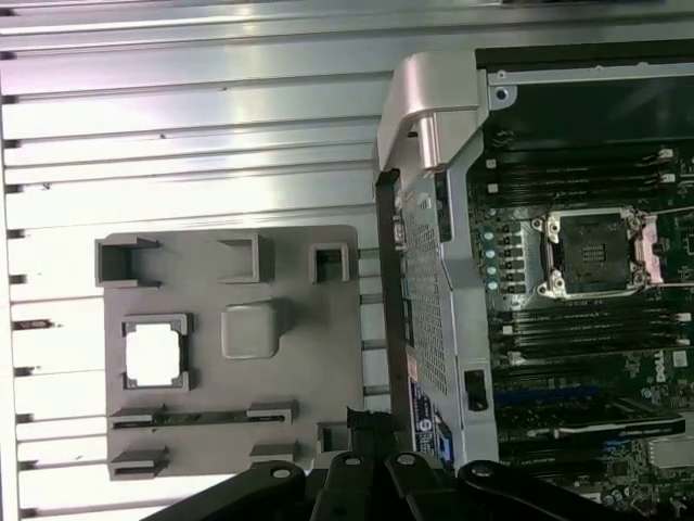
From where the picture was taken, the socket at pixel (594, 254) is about 36 cm away.
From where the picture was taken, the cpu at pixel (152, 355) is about 35 cm away.
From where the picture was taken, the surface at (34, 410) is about 37 cm away.
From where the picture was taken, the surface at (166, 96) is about 38 cm away.
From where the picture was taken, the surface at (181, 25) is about 38 cm away.
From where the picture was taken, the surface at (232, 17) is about 38 cm away.
